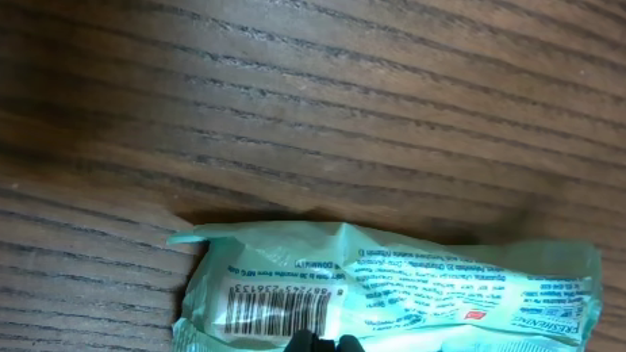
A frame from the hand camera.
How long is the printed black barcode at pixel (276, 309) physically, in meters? about 0.024 meters
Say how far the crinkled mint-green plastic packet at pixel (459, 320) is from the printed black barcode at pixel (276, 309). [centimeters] about 5.4 centimeters
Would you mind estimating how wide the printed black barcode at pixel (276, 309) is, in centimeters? about 1.1 centimeters
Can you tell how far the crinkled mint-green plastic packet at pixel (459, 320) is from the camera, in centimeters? about 12.5 centimeters
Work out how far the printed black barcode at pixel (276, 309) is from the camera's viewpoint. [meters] about 0.105 meters
